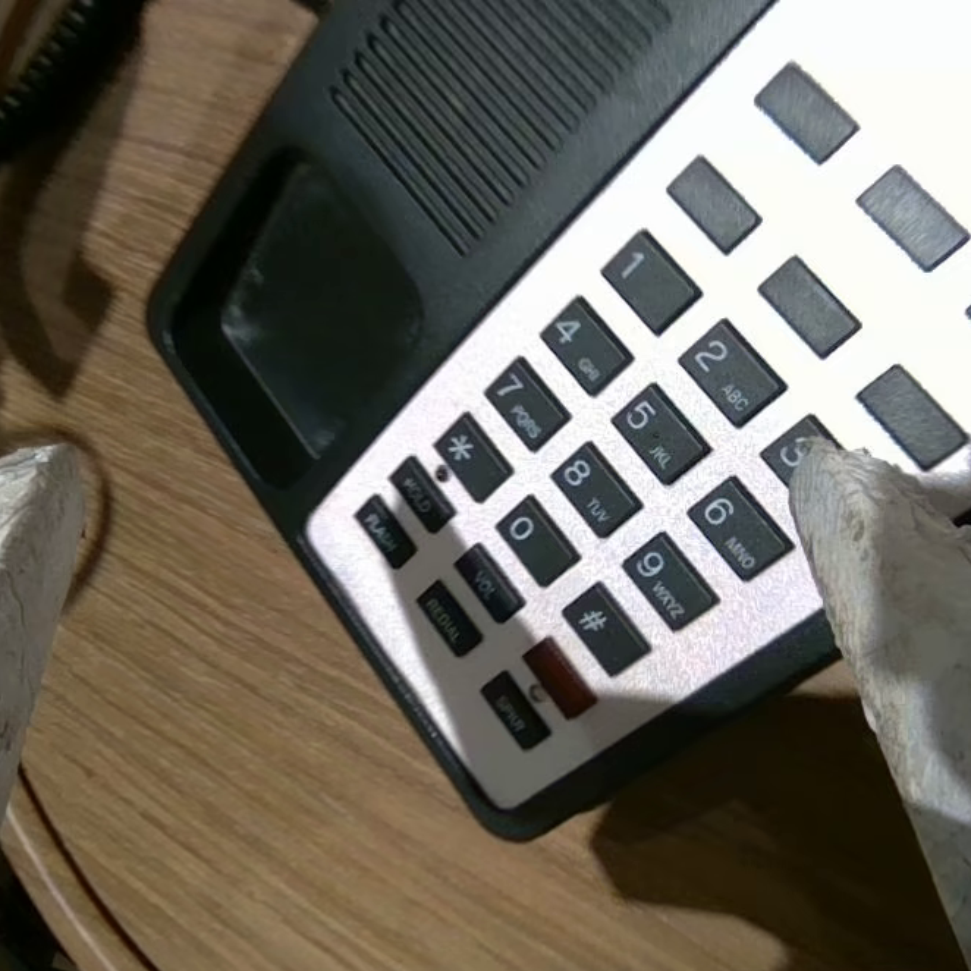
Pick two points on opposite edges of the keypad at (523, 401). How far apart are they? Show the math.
Actual size ≈ 1.4 cm
Opposite edges: (502, 374), (550, 434)
Size in pixels = √((550 − 502)² + (434 − 374)²) = 77 px
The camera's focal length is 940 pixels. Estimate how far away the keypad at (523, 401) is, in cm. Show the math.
Distance = focal length × actual size ÷ size in pixels = 940 × 1.4 ÷ 77 = 17.1 cm
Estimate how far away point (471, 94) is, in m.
0.162
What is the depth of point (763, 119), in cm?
13.2
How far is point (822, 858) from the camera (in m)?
0.183
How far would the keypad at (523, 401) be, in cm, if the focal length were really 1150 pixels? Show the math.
Distance = focal length × actual size ÷ size in pixels = 1150 × 1.4 ÷ 77 = 20.9 cm
